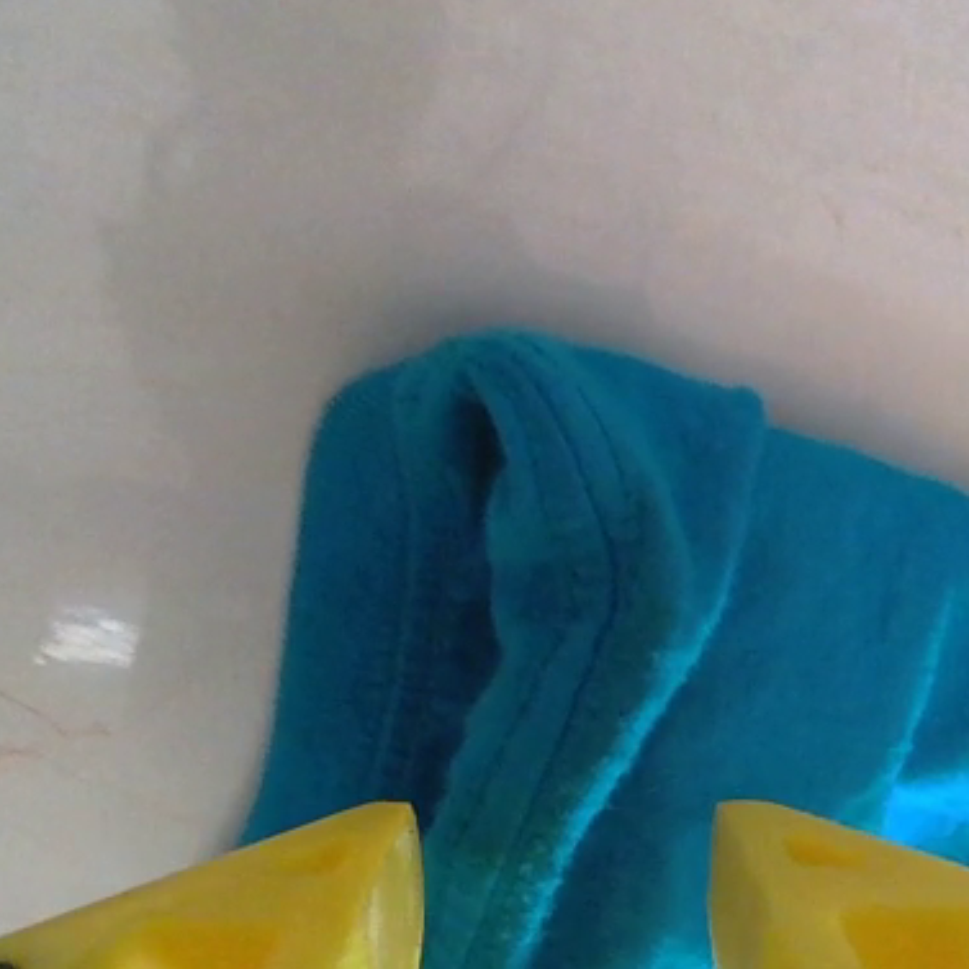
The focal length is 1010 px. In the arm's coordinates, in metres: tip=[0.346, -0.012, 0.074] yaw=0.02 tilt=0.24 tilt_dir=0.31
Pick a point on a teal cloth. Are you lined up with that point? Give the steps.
Teal cloth: at (602, 607)
Where the gripper would land: (562, 845)
Error right in the picture: about 0.005 m
Error up in the picture: about 0.021 m
Picture right, in the arm's axes = (cos(yaw), sin(yaw)) = (cos(0.02), sin(0.02)) = (1.000, 0.020)
Picture up, in the arm's axes = (-sin(yaw), cos(yaw)) = (-0.020, 1.000)
Move = error right * picture right + error up * picture up = 0.005 * (1.000, 0.020) + 0.021 * (-0.020, 1.000) = (0.005, 0.021) m
New position = tip + move = (0.346, -0.012) + (0.005, 0.021) = (0.351, 0.009) m
Distance to move = sqrt(0.005^2 + 0.021^2) = 0.022 m
Lined up (within 0.02 m)? 0.022 >= 0.02, so no
